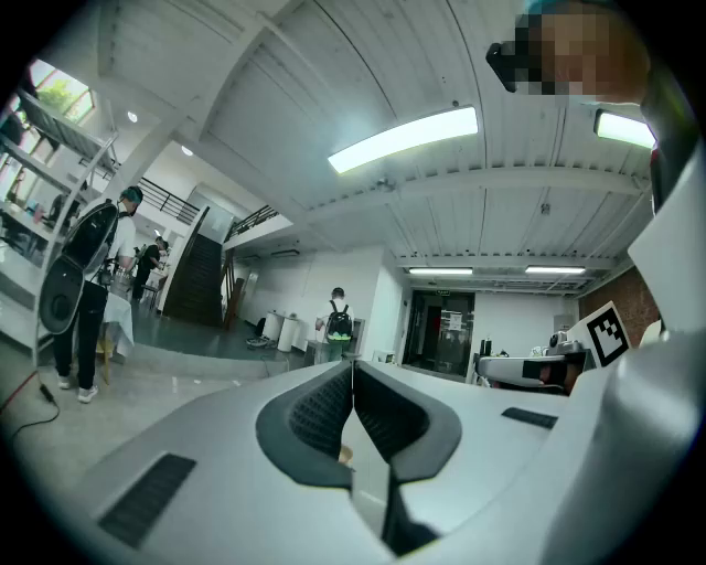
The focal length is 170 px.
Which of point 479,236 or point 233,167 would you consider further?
point 479,236

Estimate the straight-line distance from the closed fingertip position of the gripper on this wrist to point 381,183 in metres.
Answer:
1.884

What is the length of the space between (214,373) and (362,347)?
2422 millimetres

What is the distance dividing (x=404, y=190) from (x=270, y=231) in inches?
126.80

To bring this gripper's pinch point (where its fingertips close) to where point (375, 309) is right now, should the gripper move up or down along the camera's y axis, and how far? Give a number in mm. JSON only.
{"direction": "down", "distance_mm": 514}

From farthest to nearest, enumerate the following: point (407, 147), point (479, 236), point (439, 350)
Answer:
point (439, 350), point (479, 236), point (407, 147)

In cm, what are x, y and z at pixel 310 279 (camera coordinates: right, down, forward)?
(-114.5, -4.7, 450.7)

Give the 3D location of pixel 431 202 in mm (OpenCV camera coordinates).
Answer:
(1192, -1186, 2233)

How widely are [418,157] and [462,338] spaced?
528.6 centimetres

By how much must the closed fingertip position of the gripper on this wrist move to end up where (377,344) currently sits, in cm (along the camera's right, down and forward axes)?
(53.6, 129.9, 329.7)

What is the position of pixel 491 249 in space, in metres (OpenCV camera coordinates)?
(2.913, -0.661, 2.883)

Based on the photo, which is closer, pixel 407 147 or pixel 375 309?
pixel 407 147

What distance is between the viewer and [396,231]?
3.173 m

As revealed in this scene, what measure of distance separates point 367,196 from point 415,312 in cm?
462.0

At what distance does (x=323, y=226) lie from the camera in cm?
352.0

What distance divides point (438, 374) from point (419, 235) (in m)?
4.348

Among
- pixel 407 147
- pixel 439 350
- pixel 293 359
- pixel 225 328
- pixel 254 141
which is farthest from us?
pixel 439 350

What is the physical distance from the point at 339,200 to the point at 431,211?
1.521 metres

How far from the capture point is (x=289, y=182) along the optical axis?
2.378 metres

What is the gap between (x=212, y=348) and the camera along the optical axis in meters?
2.121

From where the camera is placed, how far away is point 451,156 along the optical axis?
4.767 feet

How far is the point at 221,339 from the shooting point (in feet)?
9.051

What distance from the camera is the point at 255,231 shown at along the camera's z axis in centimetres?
451.5

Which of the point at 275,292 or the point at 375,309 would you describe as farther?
the point at 275,292

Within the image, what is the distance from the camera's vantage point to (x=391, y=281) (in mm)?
3973

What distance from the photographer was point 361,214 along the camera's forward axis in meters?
2.891

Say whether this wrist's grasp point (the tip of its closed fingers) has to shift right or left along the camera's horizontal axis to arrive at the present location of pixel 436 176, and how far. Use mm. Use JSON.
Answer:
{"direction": "right", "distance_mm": 1050}
